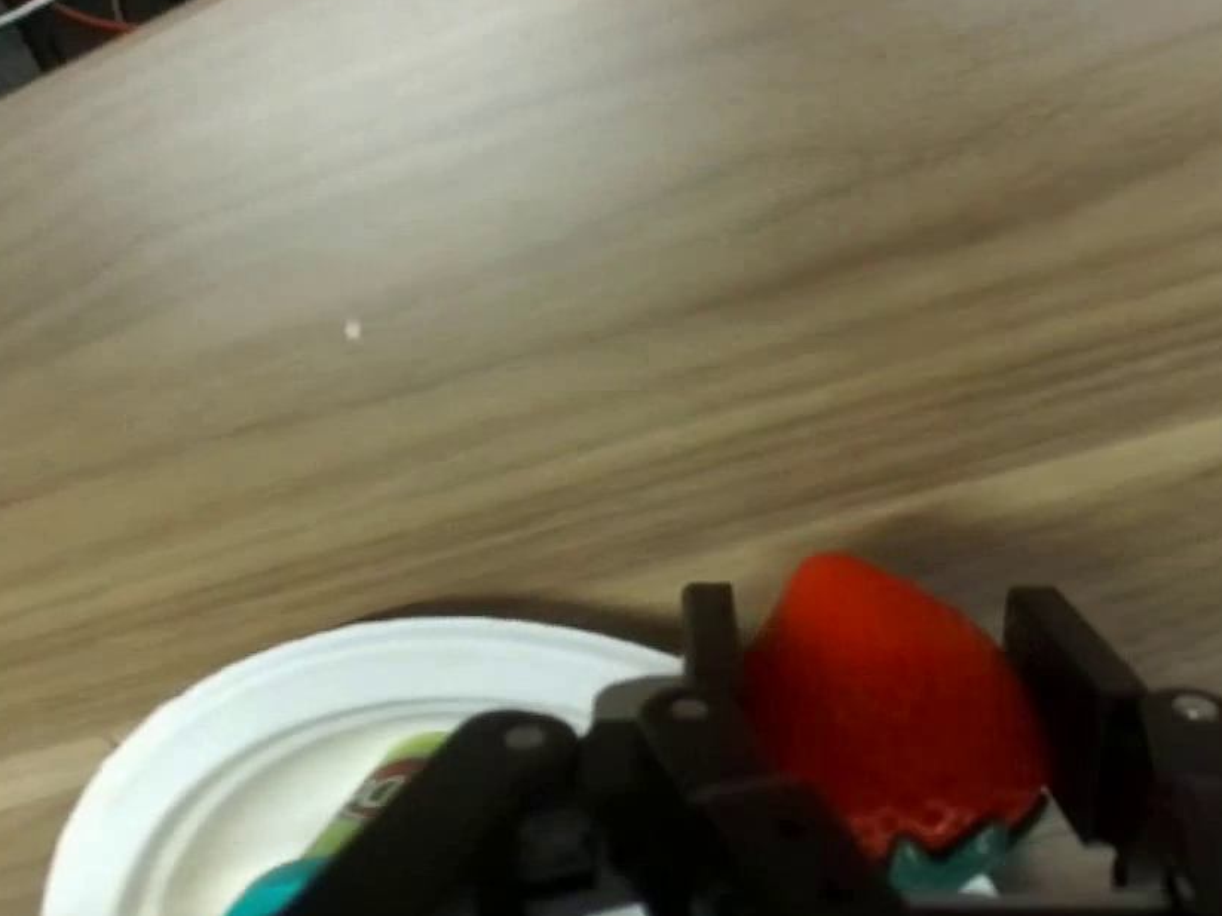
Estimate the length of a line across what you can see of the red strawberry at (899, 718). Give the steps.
Actual size ≈ 4.8 cm
Edge pixels: (779, 600), (1021, 839)
Apparent size = sqrt((1021 - 779)^2 + (839 - 600)^2) = 340 px
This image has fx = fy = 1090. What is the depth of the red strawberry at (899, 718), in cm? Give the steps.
Depth = focal length * actual size / apparent size = 1090 * 4.8 / 340 = 15.4 cm
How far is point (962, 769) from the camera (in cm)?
14.3
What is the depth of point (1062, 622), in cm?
15.0
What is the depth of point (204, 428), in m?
0.21
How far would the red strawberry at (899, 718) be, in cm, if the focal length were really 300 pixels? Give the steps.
Depth = focal length * actual size / apparent size = 300 * 4.8 / 340 = 4.2 cm
